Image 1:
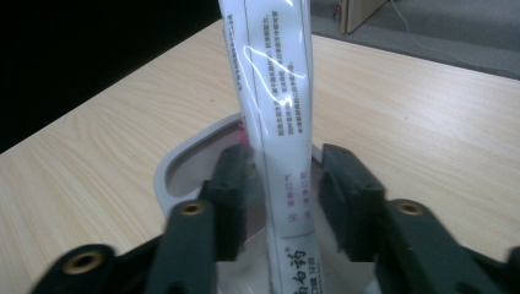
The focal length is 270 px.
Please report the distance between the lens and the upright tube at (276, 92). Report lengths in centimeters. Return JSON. {"result_cm": 8.9}
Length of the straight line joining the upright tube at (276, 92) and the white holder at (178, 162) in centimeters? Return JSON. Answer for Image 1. {"result_cm": 7.8}
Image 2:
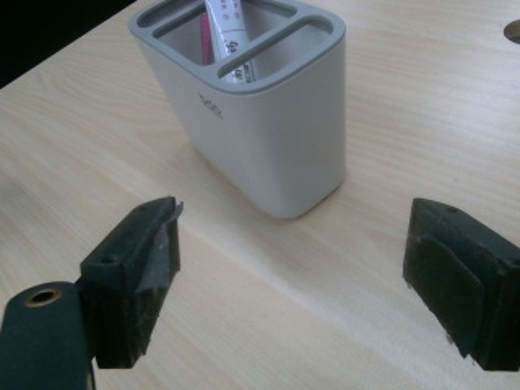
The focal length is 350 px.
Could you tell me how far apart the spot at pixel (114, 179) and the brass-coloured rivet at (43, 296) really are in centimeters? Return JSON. {"result_cm": 26.6}
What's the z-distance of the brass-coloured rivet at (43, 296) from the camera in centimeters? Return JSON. {"result_cm": 6.5}
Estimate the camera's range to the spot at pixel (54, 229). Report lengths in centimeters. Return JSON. {"result_cm": 29.1}
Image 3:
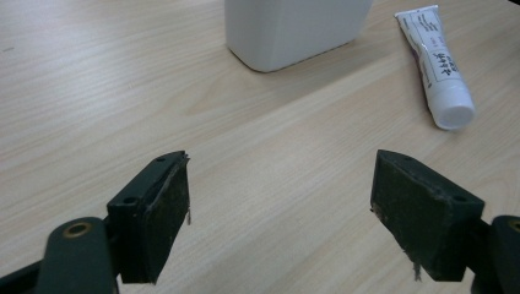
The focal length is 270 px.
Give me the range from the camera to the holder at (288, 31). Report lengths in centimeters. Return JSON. {"result_cm": 21.4}
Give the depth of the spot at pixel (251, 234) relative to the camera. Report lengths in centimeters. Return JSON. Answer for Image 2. {"result_cm": 24.6}
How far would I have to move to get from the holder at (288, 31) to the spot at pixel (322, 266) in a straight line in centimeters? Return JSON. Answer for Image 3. {"result_cm": 17.4}
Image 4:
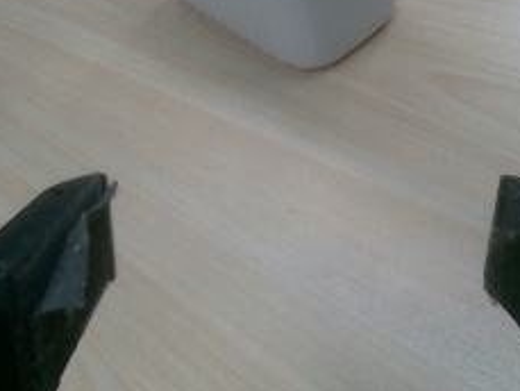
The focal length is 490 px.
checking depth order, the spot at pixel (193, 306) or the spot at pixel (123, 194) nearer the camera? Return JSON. {"result": "spot at pixel (193, 306)"}
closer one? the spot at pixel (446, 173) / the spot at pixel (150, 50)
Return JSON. {"result": "spot at pixel (446, 173)"}
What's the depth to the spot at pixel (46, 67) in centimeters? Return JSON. {"result_cm": 30.7}
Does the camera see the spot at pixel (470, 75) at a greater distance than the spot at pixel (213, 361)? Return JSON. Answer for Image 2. {"result": true}
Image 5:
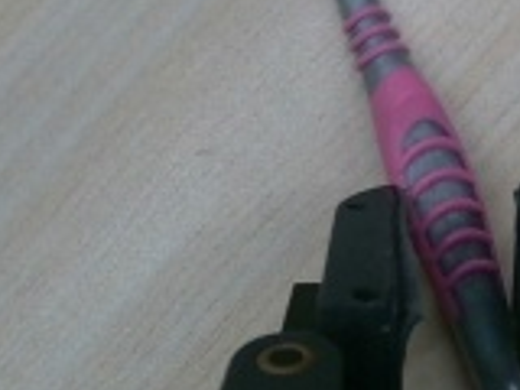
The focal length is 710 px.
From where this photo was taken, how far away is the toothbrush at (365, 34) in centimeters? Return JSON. {"result_cm": 11.4}
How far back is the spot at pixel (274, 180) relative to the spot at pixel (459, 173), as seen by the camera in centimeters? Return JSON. {"result_cm": 2.8}
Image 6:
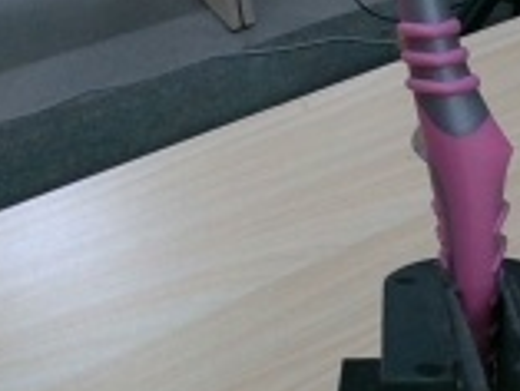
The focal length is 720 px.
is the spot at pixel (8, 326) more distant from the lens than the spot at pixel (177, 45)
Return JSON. {"result": false}
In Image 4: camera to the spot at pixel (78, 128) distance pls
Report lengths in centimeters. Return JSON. {"result_cm": 26.6}
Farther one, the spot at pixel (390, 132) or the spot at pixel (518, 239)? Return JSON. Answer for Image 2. {"result": "spot at pixel (390, 132)"}
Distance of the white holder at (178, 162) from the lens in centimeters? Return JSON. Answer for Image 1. {"result_cm": 14.3}
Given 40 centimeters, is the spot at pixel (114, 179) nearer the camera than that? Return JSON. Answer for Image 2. {"result": true}
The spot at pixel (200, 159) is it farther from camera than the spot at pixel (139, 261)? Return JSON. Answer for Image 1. {"result": true}
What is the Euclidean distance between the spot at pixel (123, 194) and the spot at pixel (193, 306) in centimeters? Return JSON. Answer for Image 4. {"result_cm": 7.0}
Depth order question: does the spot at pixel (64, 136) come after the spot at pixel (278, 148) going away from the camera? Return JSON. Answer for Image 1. {"result": true}
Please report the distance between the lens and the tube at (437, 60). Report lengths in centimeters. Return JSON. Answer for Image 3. {"result_cm": 23.6}
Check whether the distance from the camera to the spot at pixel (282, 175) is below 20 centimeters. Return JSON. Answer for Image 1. {"result": true}
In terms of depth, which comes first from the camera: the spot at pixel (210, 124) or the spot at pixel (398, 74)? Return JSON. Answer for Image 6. {"result": "spot at pixel (398, 74)"}
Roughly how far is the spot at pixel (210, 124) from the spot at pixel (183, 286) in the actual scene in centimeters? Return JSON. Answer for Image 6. {"result_cm": 118.4}
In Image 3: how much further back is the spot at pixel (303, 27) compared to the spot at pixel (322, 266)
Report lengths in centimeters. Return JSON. {"result_cm": 7.3}
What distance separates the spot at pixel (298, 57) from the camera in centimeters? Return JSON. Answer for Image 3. {"result_cm": 24.6}
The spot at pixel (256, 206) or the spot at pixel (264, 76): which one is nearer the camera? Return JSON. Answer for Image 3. {"result": "spot at pixel (256, 206)"}
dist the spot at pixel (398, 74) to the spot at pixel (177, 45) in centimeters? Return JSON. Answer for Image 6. {"result_cm": 134.6}
